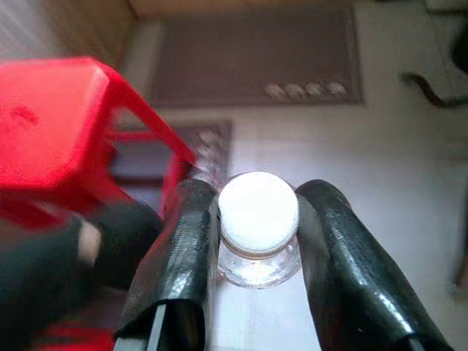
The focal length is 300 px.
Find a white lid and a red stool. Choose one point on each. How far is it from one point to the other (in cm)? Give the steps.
White lid: pixel (259, 208), depth ≈ 9.3 cm
Red stool: pixel (59, 104), depth ≈ 52.6 cm
Offset across the image ≈ 34.9 cm
Depth offset = 52.6 - 9.3 = 43.3 cm
Straight-line distance = √(offset across the image² + depth offset²) = √(34.9² + 43.3²) = 55.6 cm
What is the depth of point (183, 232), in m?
0.07
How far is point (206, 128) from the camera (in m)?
1.01
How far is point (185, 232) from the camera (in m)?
0.07
